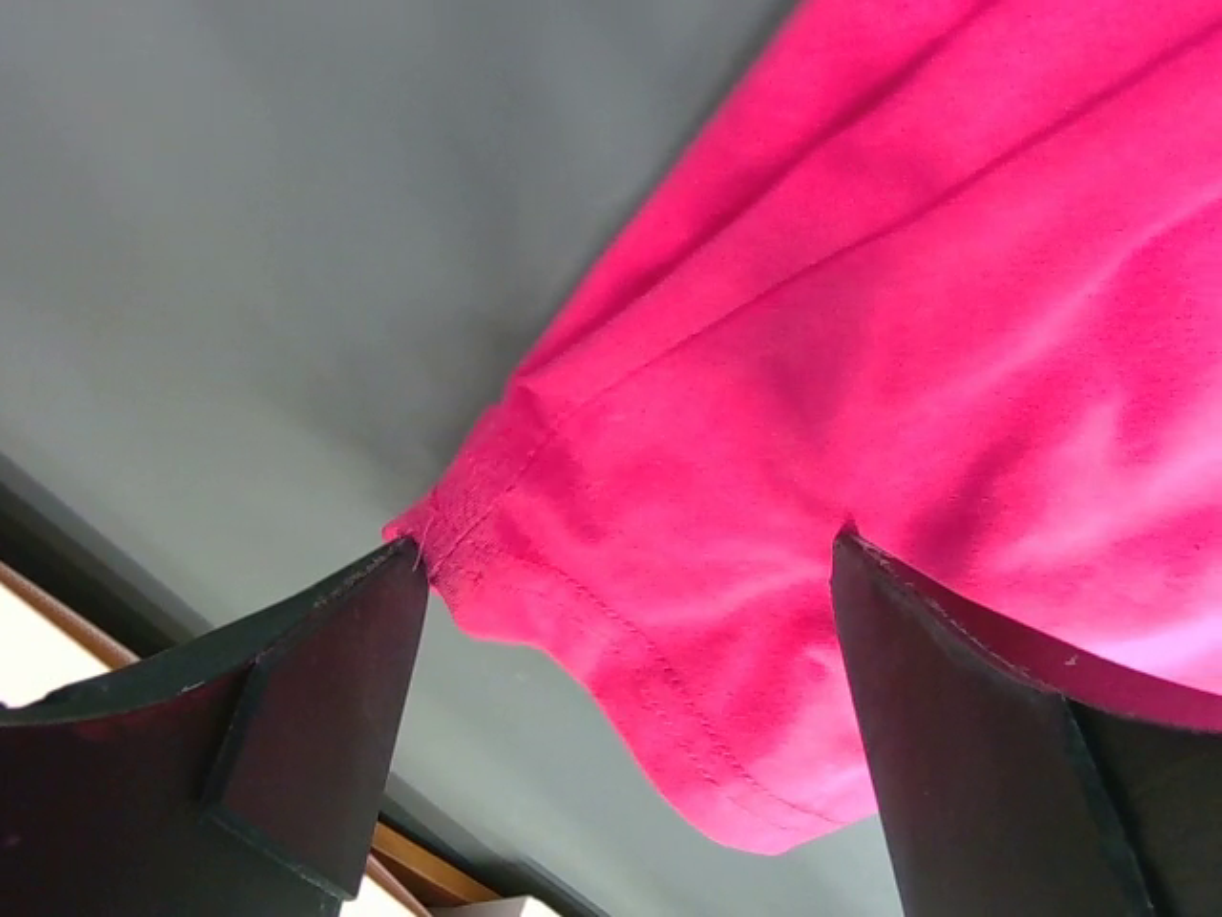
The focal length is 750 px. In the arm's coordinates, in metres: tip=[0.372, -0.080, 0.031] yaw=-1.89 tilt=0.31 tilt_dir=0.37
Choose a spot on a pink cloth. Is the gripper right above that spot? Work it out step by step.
Pink cloth: pixel (909, 304)
Spot straight below the gripper: (625, 555)
Error right in the picture: about 0.043 m
Error up in the picture: about 0.056 m
Picture right, in the arm's axes = (cos(yaw), sin(yaw)) = (cos(-1.89), sin(-1.89)) = (-0.314, -0.949)
Picture up, in the arm's axes = (-sin(yaw), cos(yaw)) = (0.949, -0.314)
Move = error right * picture right + error up * picture up = 0.043 * (-0.314, -0.949) + 0.056 * (0.949, -0.314) = (0.040, -0.058) m
New position = tip + move = (0.372, -0.080) + (0.040, -0.058) = (0.412, -0.138) m
Distance to move = sqrt(0.040^2 + (-0.058)^2) = 0.070 m
Lined up (within 0.02 m)? 0.070 >= 0.02, so no
